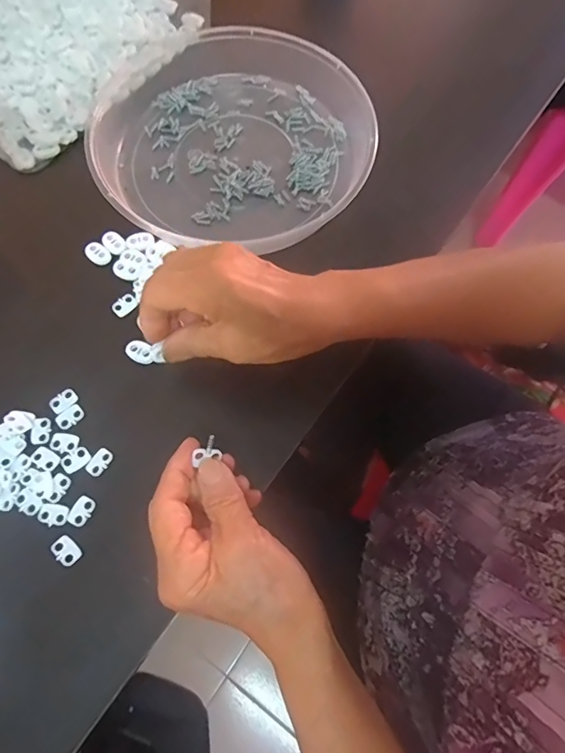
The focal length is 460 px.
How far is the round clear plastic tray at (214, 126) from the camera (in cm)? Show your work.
Endpoints: (84, 140), (379, 140)
True size ≈ 25.8 cm
Size in the image = 379 - 84 = 295 px
Depth = focal length * true size / size in the image = 460 * 25.8 / 295 = 40.2 cm
